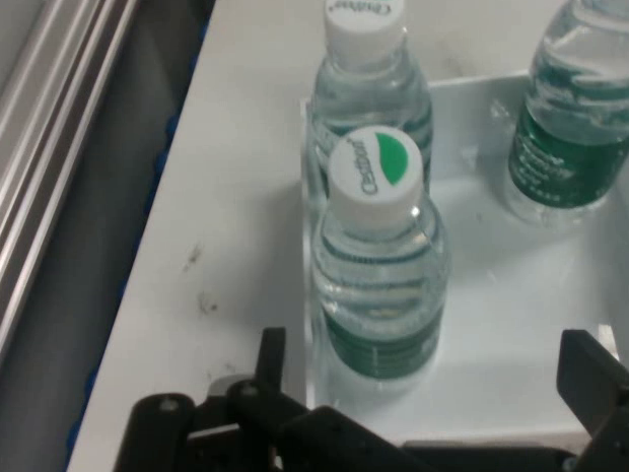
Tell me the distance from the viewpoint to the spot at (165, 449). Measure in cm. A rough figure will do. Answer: 11
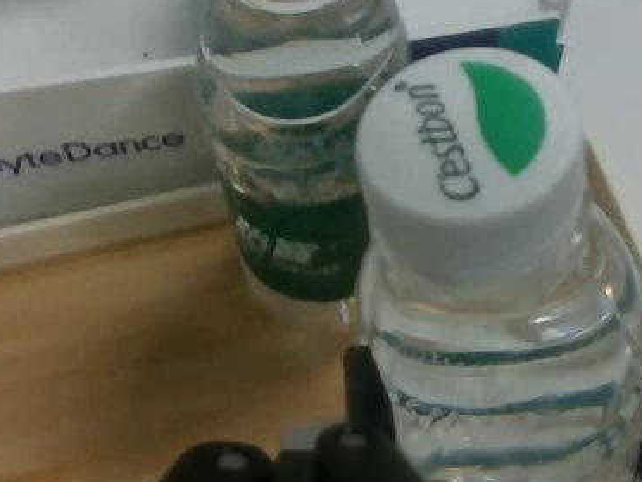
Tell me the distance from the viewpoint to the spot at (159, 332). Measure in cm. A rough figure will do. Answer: 38
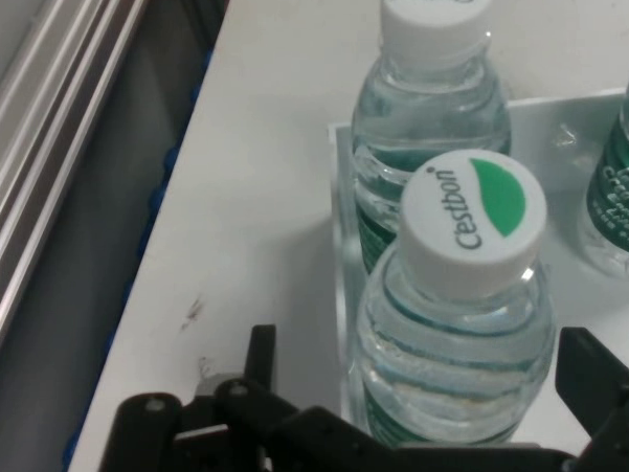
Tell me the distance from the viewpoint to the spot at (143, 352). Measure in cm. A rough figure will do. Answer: 35
